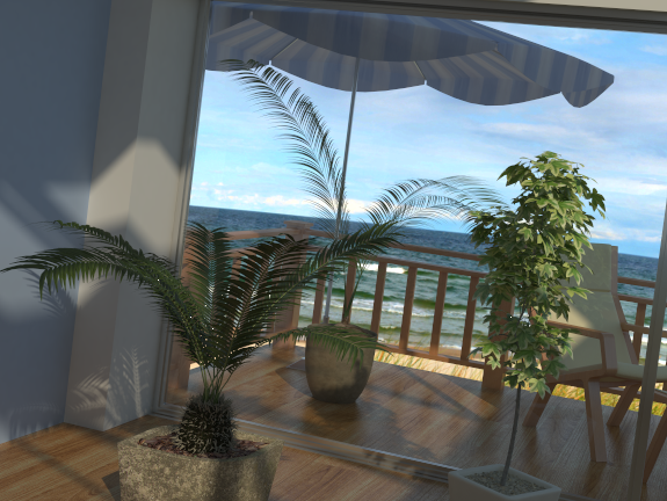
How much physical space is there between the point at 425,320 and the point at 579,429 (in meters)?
0.77

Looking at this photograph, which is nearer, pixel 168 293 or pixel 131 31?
pixel 168 293

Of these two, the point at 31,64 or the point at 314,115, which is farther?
the point at 314,115

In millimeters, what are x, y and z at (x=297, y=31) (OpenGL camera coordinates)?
(-160, 973, -4535)

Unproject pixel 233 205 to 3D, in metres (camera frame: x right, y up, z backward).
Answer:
(-0.45, 0.20, -4.68)

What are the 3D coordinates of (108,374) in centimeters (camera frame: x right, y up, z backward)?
(-96, -53, -446)

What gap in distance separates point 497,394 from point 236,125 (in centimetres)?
166

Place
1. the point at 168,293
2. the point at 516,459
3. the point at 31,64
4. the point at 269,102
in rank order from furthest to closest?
the point at 269,102, the point at 516,459, the point at 31,64, the point at 168,293

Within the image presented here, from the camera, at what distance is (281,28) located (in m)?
4.56

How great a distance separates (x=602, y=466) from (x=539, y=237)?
1.28m

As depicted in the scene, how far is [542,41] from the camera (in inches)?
164

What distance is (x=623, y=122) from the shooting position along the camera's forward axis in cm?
406

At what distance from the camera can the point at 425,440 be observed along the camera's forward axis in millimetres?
4423

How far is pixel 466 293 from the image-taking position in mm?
4323

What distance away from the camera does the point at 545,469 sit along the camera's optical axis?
4247 mm

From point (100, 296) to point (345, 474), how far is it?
129 cm

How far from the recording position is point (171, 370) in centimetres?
484

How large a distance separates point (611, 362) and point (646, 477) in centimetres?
83

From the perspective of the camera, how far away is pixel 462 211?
4.31 meters

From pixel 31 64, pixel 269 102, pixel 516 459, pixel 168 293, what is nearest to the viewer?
pixel 168 293

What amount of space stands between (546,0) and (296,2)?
113 centimetres

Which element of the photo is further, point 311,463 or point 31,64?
point 311,463

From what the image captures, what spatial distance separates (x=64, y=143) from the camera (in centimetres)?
423
